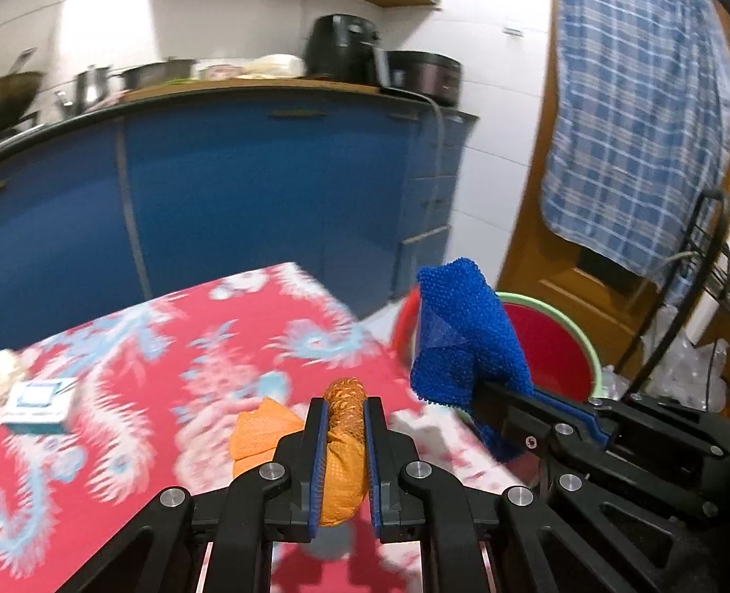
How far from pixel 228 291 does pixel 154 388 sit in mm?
150

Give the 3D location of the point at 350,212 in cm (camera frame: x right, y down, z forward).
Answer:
(-3.8, -22.7, 85.9)

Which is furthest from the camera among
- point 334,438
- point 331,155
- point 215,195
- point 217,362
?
point 331,155

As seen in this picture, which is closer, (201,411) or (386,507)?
(386,507)

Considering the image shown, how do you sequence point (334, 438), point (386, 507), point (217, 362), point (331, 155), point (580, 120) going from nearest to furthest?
point (386, 507) → point (334, 438) → point (217, 362) → point (331, 155) → point (580, 120)

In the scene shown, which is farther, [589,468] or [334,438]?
[334,438]

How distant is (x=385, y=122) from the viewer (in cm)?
79.8

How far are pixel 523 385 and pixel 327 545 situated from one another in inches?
5.51

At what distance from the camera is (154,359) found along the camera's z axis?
248mm

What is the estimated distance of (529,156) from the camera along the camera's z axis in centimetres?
104.6

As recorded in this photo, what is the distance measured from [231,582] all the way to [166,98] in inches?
22.77

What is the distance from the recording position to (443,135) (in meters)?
1.025

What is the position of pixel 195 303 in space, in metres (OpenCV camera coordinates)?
(-0.185, 0.005, 0.324)

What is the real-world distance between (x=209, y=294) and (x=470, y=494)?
343 millimetres

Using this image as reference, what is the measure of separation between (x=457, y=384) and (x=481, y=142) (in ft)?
4.234

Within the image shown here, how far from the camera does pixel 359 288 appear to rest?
41.28 inches

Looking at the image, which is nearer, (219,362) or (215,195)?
(219,362)

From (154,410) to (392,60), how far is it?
1.216 meters

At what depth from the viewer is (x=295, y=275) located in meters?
0.388

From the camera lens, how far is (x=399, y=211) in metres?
1.032

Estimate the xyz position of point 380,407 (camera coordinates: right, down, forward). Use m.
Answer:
(0.005, 0.038, 0.108)

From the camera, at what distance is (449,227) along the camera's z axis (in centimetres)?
137.8

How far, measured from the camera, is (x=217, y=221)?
57.0cm
